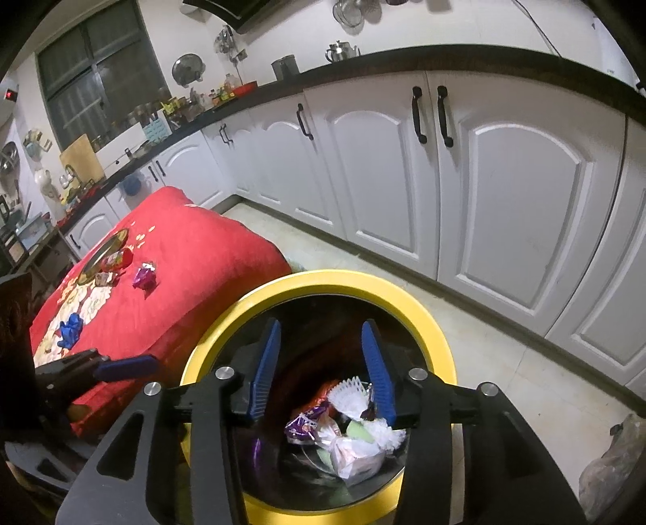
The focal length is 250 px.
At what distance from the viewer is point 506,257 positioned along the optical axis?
0.452m

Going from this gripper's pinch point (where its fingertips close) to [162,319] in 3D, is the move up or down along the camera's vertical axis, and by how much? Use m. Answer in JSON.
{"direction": "down", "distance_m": 0.024}

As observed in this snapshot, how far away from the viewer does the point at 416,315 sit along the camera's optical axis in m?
0.210

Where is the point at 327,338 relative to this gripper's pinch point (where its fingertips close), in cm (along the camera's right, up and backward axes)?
(0.8, -6.5, -20.3)

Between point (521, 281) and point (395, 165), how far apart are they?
1.389 ft

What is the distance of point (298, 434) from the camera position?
11.55 inches

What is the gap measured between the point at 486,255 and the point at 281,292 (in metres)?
0.495

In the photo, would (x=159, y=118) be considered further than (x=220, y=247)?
Yes

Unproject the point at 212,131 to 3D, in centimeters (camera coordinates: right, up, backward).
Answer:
(-68.3, 84.1, -128.8)

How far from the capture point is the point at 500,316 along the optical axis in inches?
24.68

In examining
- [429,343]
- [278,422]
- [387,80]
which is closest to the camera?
[429,343]

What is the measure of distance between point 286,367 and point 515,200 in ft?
1.686

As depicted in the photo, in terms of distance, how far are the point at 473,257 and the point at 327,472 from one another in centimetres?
56.9

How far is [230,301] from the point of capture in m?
0.282

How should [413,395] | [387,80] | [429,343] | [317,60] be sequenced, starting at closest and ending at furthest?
[413,395]
[429,343]
[387,80]
[317,60]

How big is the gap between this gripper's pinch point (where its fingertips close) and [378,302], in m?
0.130

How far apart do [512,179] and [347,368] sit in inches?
17.86

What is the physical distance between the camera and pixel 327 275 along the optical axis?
279mm

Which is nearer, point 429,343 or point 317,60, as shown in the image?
point 429,343

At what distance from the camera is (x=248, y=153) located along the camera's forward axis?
1.137m

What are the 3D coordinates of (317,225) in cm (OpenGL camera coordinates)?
(-1.4, 17.5, -108.6)

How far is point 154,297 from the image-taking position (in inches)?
9.95

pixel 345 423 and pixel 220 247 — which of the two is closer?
pixel 220 247

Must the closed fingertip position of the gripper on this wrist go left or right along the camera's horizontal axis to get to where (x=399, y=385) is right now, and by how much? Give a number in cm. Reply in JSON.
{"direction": "right", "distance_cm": 2.5}

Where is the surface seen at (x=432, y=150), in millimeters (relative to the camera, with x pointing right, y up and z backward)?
(236, 242, -448)

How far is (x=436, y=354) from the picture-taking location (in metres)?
0.178

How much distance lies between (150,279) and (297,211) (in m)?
0.926
